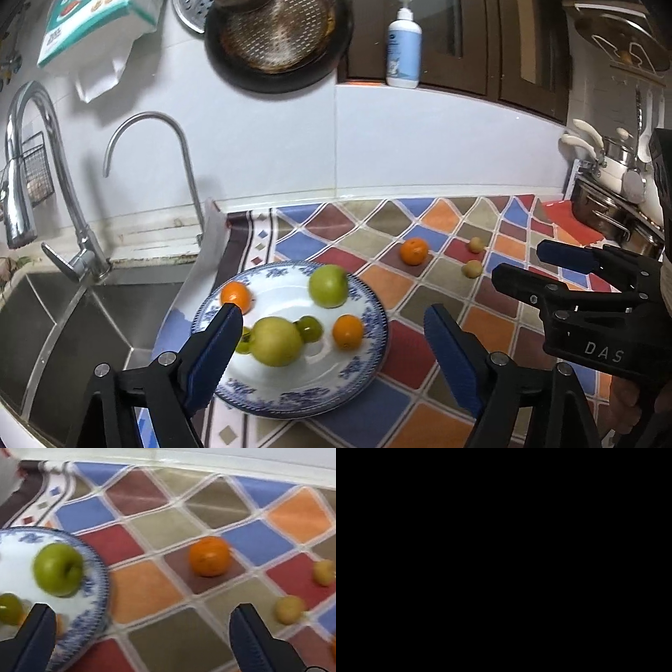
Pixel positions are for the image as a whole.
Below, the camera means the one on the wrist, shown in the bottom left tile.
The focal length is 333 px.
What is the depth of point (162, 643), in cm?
26.1
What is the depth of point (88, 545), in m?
0.356
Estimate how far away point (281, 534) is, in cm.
37.6
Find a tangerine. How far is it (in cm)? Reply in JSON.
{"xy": [209, 557], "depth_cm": 30.9}
